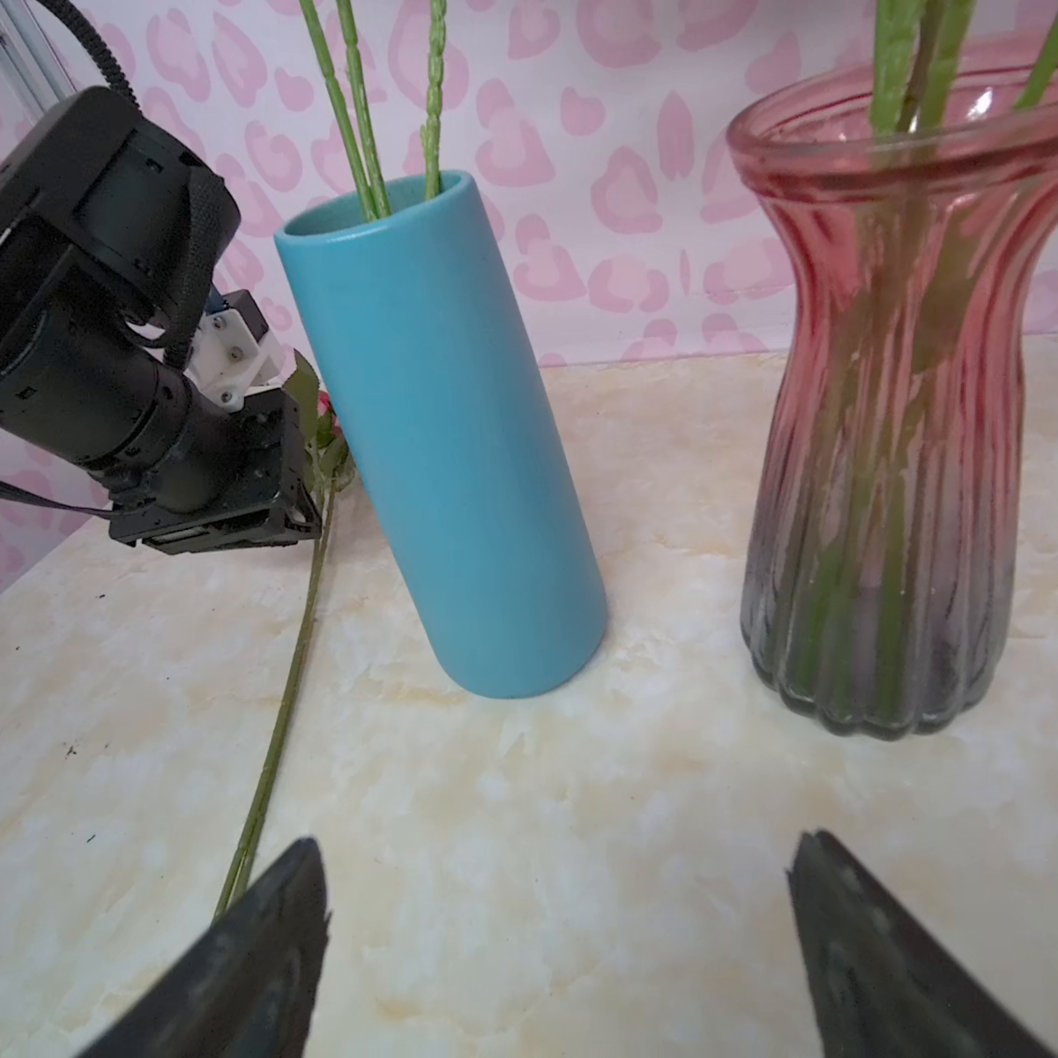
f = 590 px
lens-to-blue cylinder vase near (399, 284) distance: 7.4 inches
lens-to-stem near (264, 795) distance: 11.8 inches
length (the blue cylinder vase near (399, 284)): 8.1 inches
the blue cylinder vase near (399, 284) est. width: 3.2 inches
